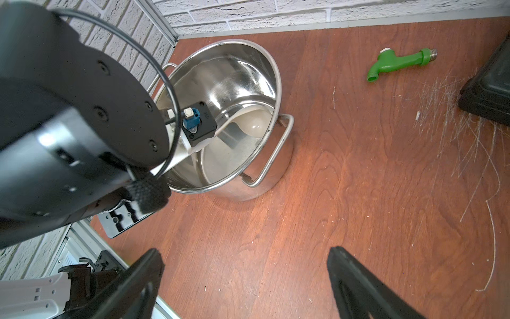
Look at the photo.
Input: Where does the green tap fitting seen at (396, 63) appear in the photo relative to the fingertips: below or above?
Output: The green tap fitting seen at (396, 63) appears above the fingertips in the photo.
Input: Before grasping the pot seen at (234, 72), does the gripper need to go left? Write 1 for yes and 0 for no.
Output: 1
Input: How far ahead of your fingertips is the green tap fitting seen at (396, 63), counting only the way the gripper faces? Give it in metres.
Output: Roughly 0.327 m.
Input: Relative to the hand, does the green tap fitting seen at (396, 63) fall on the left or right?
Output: Right, as far as I can tell.
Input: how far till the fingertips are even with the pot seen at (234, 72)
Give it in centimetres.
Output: Roughly 38.2 cm ahead of the tips.
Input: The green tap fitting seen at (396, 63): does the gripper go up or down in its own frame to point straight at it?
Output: Shift up.
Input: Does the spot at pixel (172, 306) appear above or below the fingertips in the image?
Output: The spot at pixel (172, 306) appears below the fingertips in the image.
